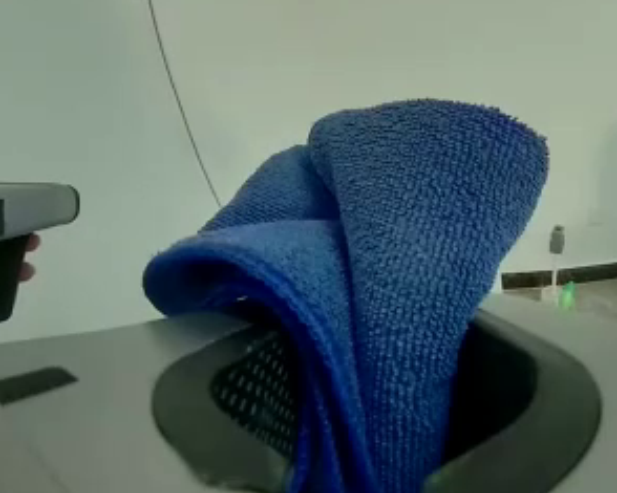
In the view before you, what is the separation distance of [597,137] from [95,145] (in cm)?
165.2

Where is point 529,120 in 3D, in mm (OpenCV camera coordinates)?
(877, -454, 992)

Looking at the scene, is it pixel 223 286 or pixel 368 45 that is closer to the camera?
pixel 223 286

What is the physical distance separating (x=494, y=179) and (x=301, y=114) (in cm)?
142.0

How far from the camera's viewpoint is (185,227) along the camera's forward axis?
0.89 meters

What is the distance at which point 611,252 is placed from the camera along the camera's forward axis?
111.9 cm

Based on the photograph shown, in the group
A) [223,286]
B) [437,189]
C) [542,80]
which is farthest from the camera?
[542,80]

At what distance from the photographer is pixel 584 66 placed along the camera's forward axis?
78.3cm

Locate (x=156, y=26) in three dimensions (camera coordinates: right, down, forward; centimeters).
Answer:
(-42.2, -51.6, 66.8)

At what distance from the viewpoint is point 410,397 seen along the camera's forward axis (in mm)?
85

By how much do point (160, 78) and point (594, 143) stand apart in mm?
1568

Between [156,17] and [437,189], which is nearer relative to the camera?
[437,189]

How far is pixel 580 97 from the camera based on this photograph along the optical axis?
854 mm

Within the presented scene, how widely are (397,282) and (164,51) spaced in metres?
0.90

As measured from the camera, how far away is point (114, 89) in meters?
0.62

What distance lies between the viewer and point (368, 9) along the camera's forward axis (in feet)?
3.39

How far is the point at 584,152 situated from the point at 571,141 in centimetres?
7.8

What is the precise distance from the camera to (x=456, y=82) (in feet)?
3.42

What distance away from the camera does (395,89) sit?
1.16 meters

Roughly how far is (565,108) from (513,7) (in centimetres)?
46.9

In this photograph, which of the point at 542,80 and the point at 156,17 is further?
the point at 542,80

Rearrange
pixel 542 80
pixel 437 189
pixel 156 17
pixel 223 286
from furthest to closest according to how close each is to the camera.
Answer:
pixel 542 80
pixel 156 17
pixel 223 286
pixel 437 189

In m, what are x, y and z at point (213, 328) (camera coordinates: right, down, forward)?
(-0.024, 0.021, 0.085)
